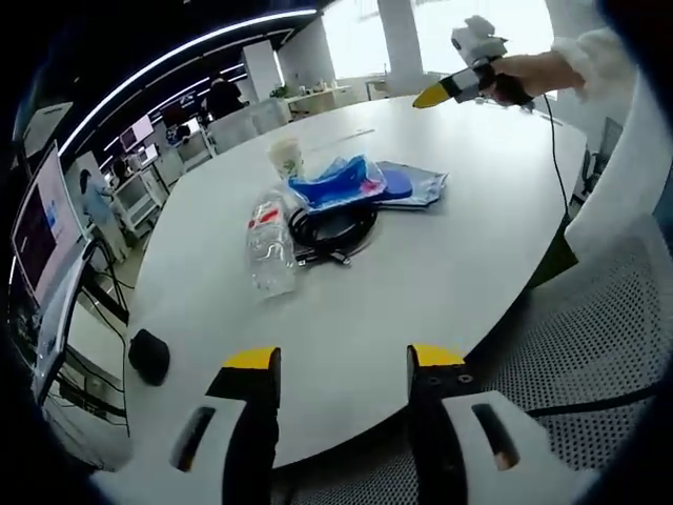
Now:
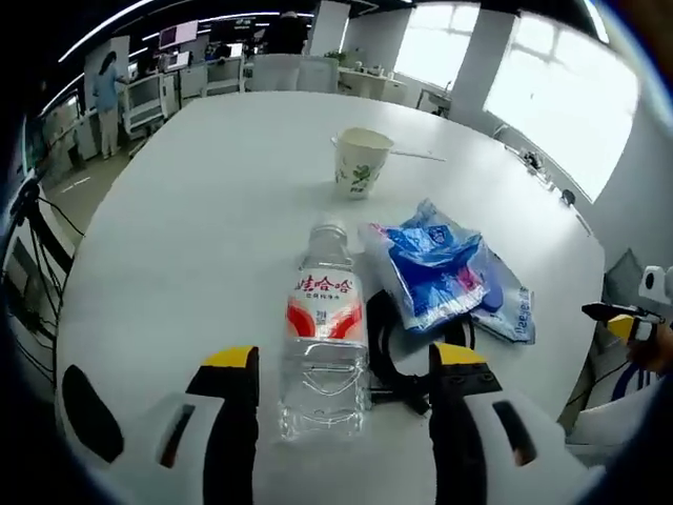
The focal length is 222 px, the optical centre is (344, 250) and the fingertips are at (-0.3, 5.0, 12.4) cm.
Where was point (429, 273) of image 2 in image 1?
[325, 187]
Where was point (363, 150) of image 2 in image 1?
[282, 152]
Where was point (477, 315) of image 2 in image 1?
[382, 201]
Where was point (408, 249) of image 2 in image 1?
[301, 180]
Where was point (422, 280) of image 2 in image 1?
[322, 193]
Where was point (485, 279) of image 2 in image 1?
[384, 179]
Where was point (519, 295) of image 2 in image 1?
[433, 180]
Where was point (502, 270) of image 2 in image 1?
[410, 172]
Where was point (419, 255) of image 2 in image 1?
[310, 180]
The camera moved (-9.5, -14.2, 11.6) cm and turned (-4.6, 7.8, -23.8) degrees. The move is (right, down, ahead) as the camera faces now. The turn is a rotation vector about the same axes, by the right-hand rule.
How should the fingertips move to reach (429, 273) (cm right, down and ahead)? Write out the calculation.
In image 1: (325, 187)
Lens distortion: small
Corrected for the turn = (325, 187) rotated by (4.6, -7.8, 23.8) degrees = (326, 158)
Disparity in y = 158 - 273 = -115 px
Pixels from centre = 158 - 250 = -92 px
Depth = (focal length × move down - pixels from centre × move ahead) / disparity = (222 × (-14.2) - (-92) × 11.6) / (-115) = (-3152.4 - (-1067.2)) / (-115) = -2085.2 / (-115) = 18.1 cm
Right of the camera ≈ 7.4 cm
Down from the camera ≈ 1.9 cm
From the fingertips = (right, down, depth) - fingertips = (7.4, 1.9, 18.1) - (-0.3, 5.0, 12.4) = (7.7, -3.1, 5.7) cm
Between the fingers? no
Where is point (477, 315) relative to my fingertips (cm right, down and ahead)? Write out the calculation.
In image 1: (382, 201)
Lens distortion: too large to triangulate
Estimated depth ≈ 19.3 cm
Right of the camera ≈ 13.9 cm
Down from the camera ≈ 6.7 cm
From the fingertips = (right, down, depth) - fingertips = (13.9, 6.7, 19.3) - (-0.3, 5.0, 12.4) = (14.2, 1.7, 6.9) cm
Between the fingers? no
